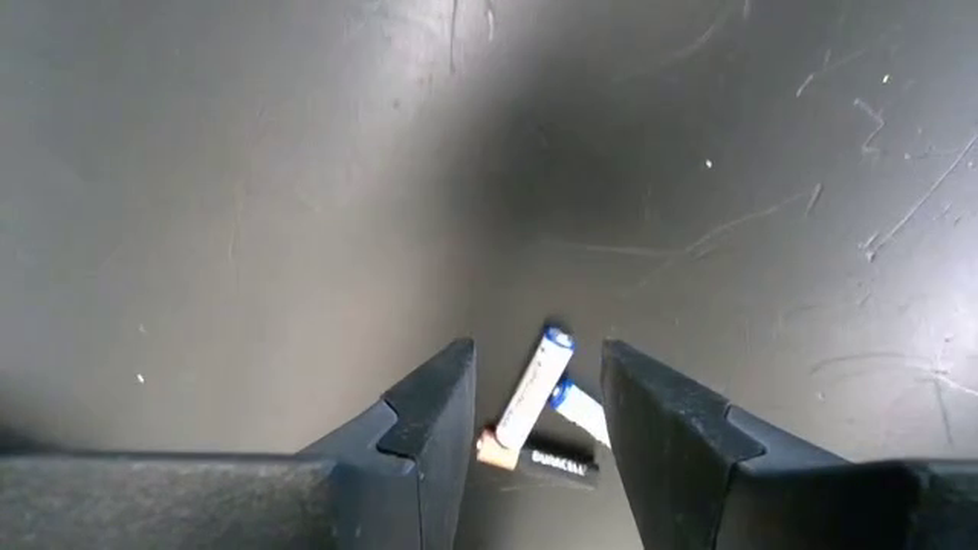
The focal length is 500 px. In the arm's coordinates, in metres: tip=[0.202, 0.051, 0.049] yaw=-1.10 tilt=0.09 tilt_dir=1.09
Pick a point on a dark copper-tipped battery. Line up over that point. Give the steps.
Dark copper-tipped battery: at (546, 457)
Spot straight below the gripper: (534, 302)
Offset right in the image ≈ 0.004 m
Offset up in the image ≈ -0.054 m
Image right, in the arm's axes = (cos(yaw), sin(yaw)) = (cos(-1.10), sin(-1.10)) = (0.454, -0.891)
Image up, in the arm's axes = (-sin(yaw), cos(yaw)) = (0.891, 0.454)
Move = offset right * image right + offset up * image up = 0.004 * (0.454, -0.891) + (-0.054) * (0.891, 0.454) = (-0.046, -0.028) m
New position = tip + move = (0.202, 0.051) + (-0.046, -0.028) = (0.156, 0.023) m
Distance to move = sqrt((-0.046)^2 + (-0.028)^2) = 0.054 m
Already lined up (within 0.02 m)? 0.054 >= 0.02, so no
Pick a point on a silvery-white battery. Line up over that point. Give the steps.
Silvery-white battery: at (538, 381)
Spot straight below the gripper: (534, 302)
Offset right in the image ≈ 0.001 m
Offset up in the image ≈ -0.024 m
Image right, in the arm's axes = (cos(yaw), sin(yaw)) = (cos(-1.10), sin(-1.10)) = (0.454, -0.891)
Image up, in the arm's axes = (-sin(yaw), cos(yaw)) = (0.891, 0.454)
Move = offset right * image right + offset up * image up = 0.001 * (0.454, -0.891) + (-0.024) * (0.891, 0.454) = (-0.021, -0.012) m
New position = tip + move = (0.202, 0.051) + (-0.021, -0.012) = (0.181, 0.039) m
Distance to move = sqrt((-0.021)^2 + (-0.012)^2) = 0.024 m
Already lined up (within 0.02 m)? 0.024 >= 0.02, so no
